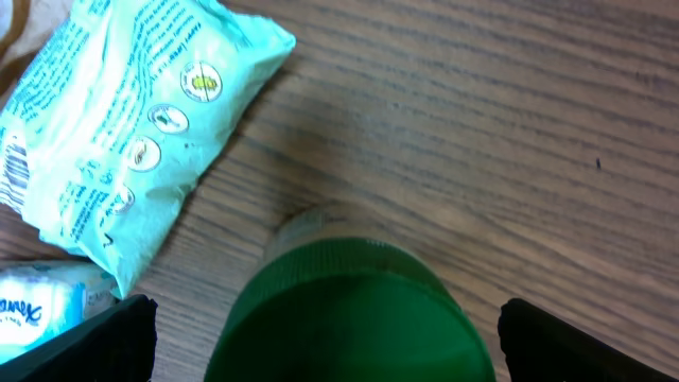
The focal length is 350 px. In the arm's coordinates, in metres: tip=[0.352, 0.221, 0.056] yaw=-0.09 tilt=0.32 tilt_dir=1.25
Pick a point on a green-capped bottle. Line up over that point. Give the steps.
Green-capped bottle: pixel (350, 312)
Spot straight below the gripper: (336, 315)
Offset right in the image ≈ 0.001 m
Offset up in the image ≈ 0.013 m
Image right, in the arm's axes = (cos(yaw), sin(yaw)) = (cos(-0.09), sin(-0.09)) = (0.996, -0.090)
Image up, in the arm's axes = (-sin(yaw), cos(yaw)) = (0.090, 0.996)
Move = offset right * image right + offset up * image up = 0.001 * (0.996, -0.090) + 0.013 * (0.090, 0.996) = (0.002, 0.013) m
Goal = tip + move = (0.352, 0.221) + (0.002, 0.013) = (0.354, 0.234) m
Length of the move = sqrt(0.002^2 + 0.013^2) = 0.013 m
Already lined up (within 0.02 m)? 0.013 < 0.02, so yes
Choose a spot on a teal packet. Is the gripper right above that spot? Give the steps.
Teal packet: pixel (117, 138)
Spot straight below the gripper: (336, 315)
Offset right in the image ≈ -0.077 m
Offset up in the image ≈ 0.049 m
Image right, in the arm's axes = (cos(yaw), sin(yaw)) = (cos(-0.09), sin(-0.09)) = (0.996, -0.090)
Image up, in the arm's axes = (-sin(yaw), cos(yaw)) = (0.090, 0.996)
Move = offset right * image right + offset up * image up = -0.077 * (0.996, -0.090) + 0.049 * (0.090, 0.996) = (-0.072, 0.056) m
Goal = tip + move = (0.352, 0.221) + (-0.072, 0.056) = (0.280, 0.277) m
Length of the move = sqrt((-0.072)^2 + 0.056^2) = 0.091 m
Lined up (within 0.02 m)? 0.091 >= 0.02, so no
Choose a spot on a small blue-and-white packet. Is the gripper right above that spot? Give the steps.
Small blue-and-white packet: pixel (38, 302)
Spot straight below the gripper: (336, 315)
Offset right in the image ≈ -0.107 m
Offset up in the image ≈ -0.012 m (as if seen from straight overhead; perspective puts the point's pixel above the landing spot)
Image right, in the arm's axes = (cos(yaw), sin(yaw)) = (cos(-0.09), sin(-0.09)) = (0.996, -0.090)
Image up, in the arm's axes = (-sin(yaw), cos(yaw)) = (0.090, 0.996)
Move = offset right * image right + offset up * image up = -0.107 * (0.996, -0.090) + (-0.012) * (0.090, 0.996) = (-0.108, -0.002) m
Goal = tip + move = (0.352, 0.221) + (-0.108, -0.002) = (0.244, 0.219) m
Length of the move = sqrt((-0.108)^2 + (-0.002)^2) = 0.108 m
Lined up (within 0.02 m)? 0.108 >= 0.02, so no
